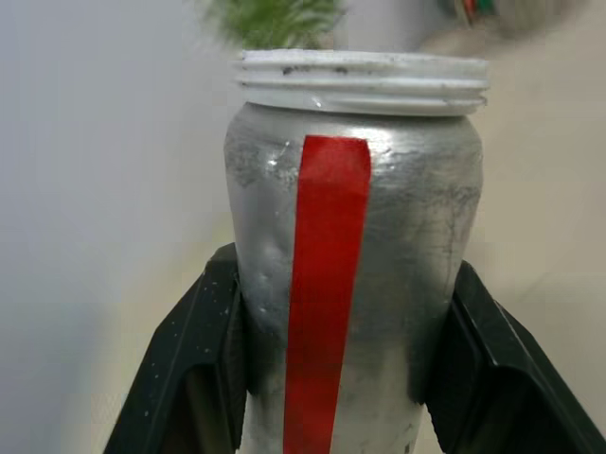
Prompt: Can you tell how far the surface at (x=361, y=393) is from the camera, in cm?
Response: 6.7 cm

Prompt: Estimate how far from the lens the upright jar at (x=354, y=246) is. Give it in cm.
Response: 5.7 cm

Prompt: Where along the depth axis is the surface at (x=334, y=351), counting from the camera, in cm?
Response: 6.3 cm

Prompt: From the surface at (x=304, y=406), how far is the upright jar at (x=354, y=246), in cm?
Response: 3.4 cm

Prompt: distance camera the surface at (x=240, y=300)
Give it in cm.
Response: 6.9 cm

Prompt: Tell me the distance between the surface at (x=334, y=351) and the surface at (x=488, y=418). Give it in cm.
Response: 2.9 cm

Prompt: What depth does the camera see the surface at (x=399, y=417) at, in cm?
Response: 7.3 cm

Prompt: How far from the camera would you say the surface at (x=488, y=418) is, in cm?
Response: 6.2 cm

